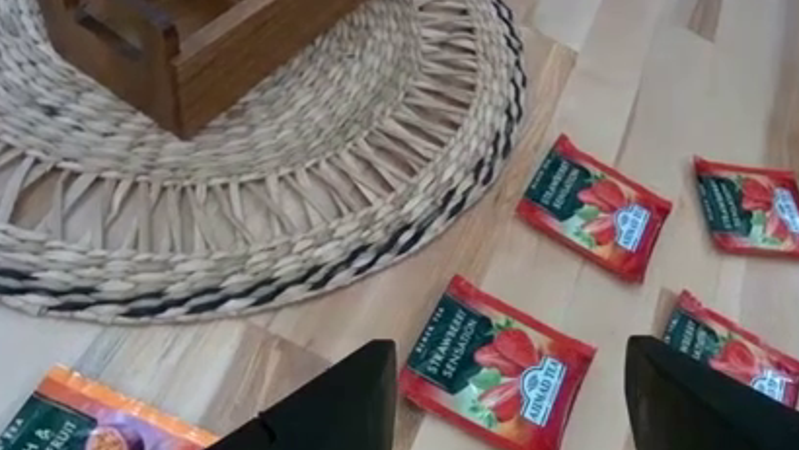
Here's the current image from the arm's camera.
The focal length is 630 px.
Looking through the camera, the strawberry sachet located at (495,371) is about 28.0 centimetres away.
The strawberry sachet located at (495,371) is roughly 7.3 centimetres across.
